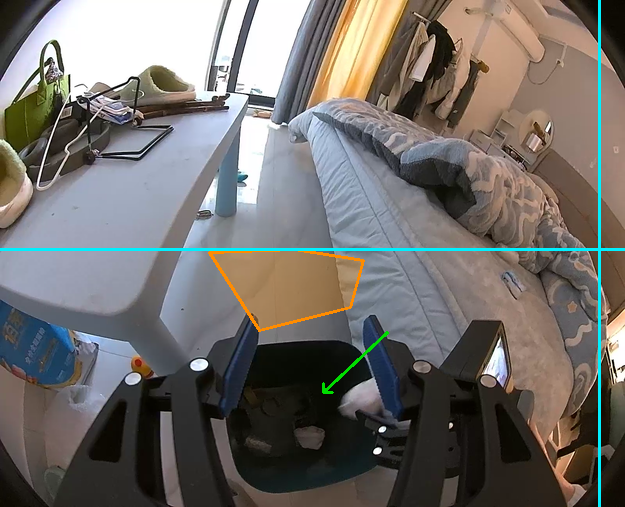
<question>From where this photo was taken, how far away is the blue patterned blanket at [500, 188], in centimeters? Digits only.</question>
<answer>33.5</answer>
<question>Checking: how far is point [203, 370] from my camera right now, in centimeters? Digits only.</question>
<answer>7.2</answer>
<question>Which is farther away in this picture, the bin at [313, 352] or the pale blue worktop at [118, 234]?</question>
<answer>bin</answer>
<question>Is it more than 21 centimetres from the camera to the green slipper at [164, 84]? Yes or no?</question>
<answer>yes</answer>
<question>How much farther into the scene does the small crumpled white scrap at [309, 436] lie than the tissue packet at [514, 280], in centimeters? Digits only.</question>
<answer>10.2</answer>
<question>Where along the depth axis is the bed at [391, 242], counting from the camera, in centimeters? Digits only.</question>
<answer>41.2</answer>
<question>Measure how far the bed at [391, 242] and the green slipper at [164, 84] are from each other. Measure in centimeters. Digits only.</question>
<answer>59.2</answer>
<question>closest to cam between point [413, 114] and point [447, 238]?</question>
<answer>point [447, 238]</answer>
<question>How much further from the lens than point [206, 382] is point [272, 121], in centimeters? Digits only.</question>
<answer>164.2</answer>
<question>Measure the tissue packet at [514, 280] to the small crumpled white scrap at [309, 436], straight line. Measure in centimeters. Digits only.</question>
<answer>51.7</answer>
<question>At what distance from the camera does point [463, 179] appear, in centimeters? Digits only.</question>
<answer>34.2</answer>
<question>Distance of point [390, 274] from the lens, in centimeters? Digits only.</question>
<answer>39.0</answer>
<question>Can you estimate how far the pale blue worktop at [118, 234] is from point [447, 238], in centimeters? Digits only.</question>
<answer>44.3</answer>
